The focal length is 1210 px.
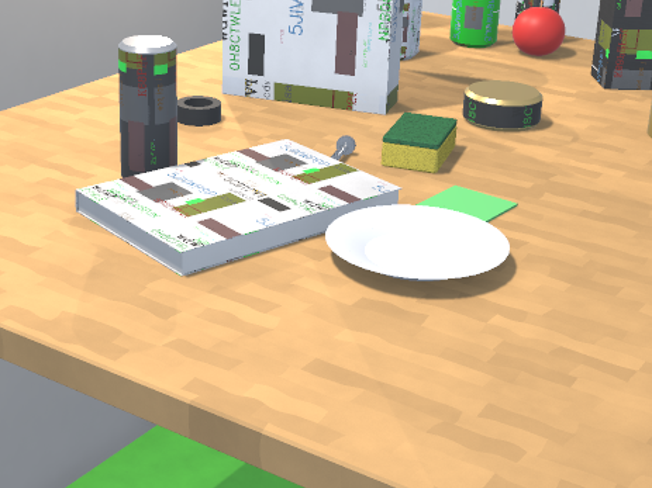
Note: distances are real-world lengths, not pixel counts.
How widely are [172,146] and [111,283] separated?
0.219 m

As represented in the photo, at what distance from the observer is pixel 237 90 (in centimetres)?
138.9

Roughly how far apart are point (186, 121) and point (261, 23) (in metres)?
0.153

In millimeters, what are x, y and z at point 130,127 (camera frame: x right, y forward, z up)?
(-179, 1093, 107)

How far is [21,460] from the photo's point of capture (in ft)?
6.033

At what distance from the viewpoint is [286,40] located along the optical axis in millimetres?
1347

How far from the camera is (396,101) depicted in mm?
1388

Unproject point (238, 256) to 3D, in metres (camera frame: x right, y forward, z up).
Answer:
(-0.071, 0.983, -0.010)

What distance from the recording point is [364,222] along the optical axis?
1032mm

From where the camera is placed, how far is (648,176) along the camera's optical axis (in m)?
1.199

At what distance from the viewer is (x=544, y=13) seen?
157.2 cm

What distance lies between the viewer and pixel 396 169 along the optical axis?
118.8cm
